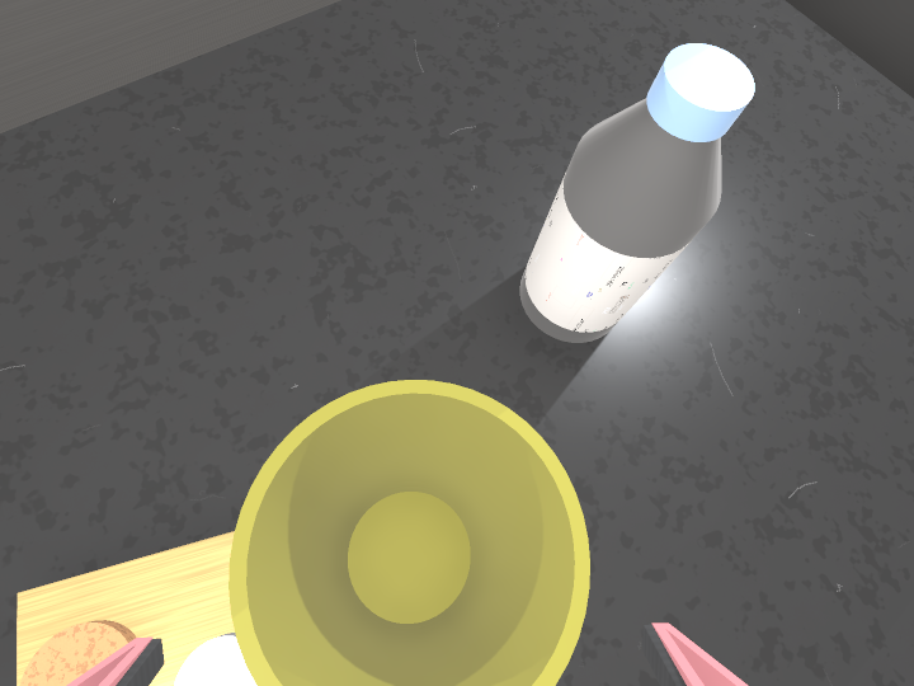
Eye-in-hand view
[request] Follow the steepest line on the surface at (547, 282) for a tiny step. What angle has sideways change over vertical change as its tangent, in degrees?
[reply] 0
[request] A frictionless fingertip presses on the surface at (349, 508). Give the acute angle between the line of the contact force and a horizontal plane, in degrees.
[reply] 8
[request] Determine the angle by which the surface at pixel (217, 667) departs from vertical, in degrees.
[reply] 90
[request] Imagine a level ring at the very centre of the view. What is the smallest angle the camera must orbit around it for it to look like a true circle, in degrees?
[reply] 23
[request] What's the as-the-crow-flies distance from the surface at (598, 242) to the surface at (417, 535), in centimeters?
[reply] 15.2
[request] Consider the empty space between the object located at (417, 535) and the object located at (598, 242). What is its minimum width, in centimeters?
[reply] 9.0
